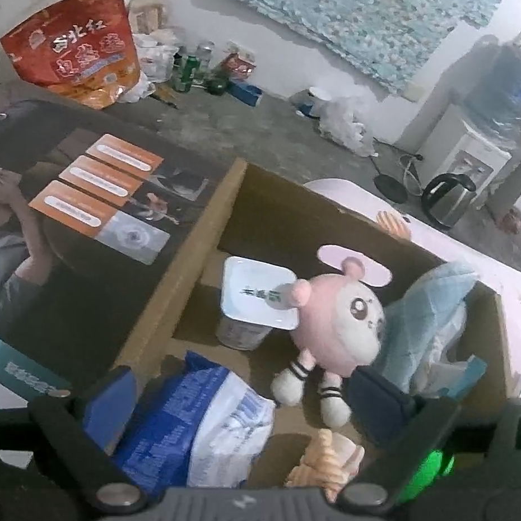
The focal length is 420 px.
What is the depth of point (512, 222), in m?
1.724
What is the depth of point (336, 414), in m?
0.333
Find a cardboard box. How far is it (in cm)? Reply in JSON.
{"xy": [259, 215], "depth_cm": 38.9}
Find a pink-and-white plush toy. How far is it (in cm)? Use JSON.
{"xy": [336, 334], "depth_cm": 32.7}
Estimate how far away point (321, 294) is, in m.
0.336
